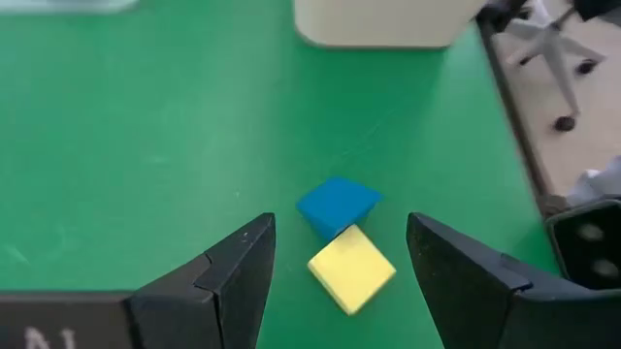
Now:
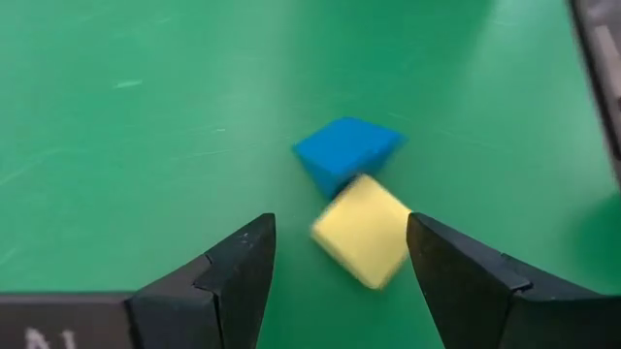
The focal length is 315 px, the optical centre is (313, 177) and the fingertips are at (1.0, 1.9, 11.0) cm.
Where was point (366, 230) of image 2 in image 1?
[350, 267]
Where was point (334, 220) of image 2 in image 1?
[328, 259]
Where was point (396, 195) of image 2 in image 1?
[374, 243]
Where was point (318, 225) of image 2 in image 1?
[314, 259]
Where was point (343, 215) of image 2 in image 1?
[335, 255]
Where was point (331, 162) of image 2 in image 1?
[327, 214]
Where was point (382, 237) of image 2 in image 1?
[361, 273]
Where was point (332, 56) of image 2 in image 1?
[317, 132]
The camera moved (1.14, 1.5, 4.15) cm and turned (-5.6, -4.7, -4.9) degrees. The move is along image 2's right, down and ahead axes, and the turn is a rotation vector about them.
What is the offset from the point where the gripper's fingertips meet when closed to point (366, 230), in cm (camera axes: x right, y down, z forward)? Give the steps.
In image 1: (350, 267)
Lens distortion: small
With the camera's turn undone = (350, 267) rotated by (5.6, 4.7, 4.9) degrees = (369, 239)
Shift in y = 239 - 230 = 9 px, too small to triangulate
Estimated depth ≈ 11.2 cm
Right of the camera = (x - centre x) * depth / focal length = (366 - 313) * 11.2 / 315 = 1.9 cm
Down from the camera = (y - centre y) * depth / focal length = (230 - 177) * 11.2 / 315 = 1.9 cm
Offset = (right, down, depth) - fingertips = (1.9, 1.9, 11.2) - (1.0, 1.9, 11.0) = (0.9, 0.0, 0.2) cm
If I closed now, would that point be between the fingertips? yes
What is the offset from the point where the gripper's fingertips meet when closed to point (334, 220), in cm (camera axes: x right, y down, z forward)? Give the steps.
In image 1: (328, 259)
Lens distortion: small, but there's too little parallax to triangulate reliably
Estimated depth ≈ 11.3 cm
Right of the camera = (x - centre x) * depth / focal length = (334 - 313) * 11.3 / 315 = 0.8 cm
Down from the camera = (y - centre y) * depth / focal length = (220 - 177) * 11.3 / 315 = 1.5 cm
Offset = (right, down, depth) - fingertips = (0.8, 1.5, 11.3) - (1.0, 1.9, 11.0) = (-0.2, -0.4, 0.3) cm
If I closed now, would that point be between the fingertips? yes
